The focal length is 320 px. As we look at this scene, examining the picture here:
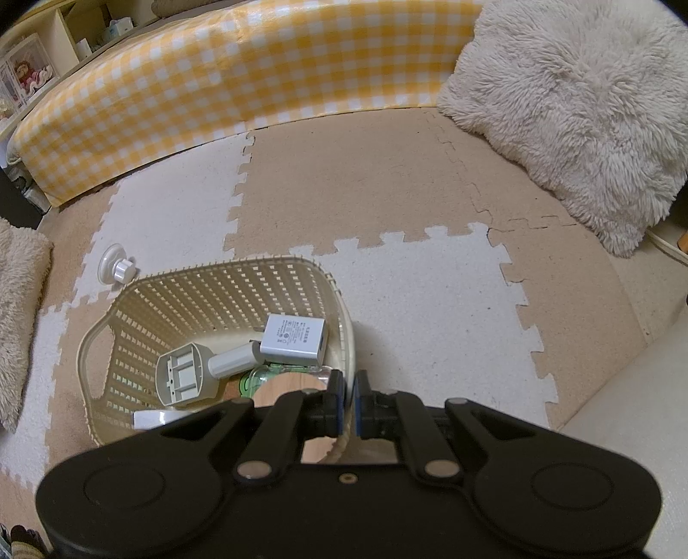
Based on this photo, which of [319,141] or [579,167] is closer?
[579,167]

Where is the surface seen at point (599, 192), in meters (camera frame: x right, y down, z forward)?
(0.271, -0.116, 0.259)

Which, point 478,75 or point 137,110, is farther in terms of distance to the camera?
point 137,110

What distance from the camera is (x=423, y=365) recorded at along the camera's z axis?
0.834ft

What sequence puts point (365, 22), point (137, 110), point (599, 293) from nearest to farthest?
point (599, 293)
point (365, 22)
point (137, 110)

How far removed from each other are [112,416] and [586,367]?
0.40 m

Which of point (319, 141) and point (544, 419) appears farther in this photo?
point (319, 141)

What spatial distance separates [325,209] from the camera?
0.35 metres

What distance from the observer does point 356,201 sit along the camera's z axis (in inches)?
13.88

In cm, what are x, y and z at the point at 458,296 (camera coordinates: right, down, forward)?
(9.7, -0.2, 28.1)

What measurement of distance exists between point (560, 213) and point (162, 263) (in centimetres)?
49.0

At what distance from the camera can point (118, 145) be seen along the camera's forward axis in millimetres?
417

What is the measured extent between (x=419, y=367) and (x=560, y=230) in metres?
0.23

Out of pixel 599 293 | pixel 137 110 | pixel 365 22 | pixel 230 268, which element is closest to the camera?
pixel 230 268

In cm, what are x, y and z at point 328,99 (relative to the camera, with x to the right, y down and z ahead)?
(-3.8, -32.0, 44.6)

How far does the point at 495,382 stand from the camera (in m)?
0.24

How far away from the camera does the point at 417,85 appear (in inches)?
16.94

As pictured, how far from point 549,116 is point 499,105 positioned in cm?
7.6

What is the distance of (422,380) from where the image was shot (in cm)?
24.8

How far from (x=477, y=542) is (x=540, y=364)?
9.86 inches

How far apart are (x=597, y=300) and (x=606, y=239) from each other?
91 mm

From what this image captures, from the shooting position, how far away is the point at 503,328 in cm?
26.1

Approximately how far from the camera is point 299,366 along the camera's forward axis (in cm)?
24.2
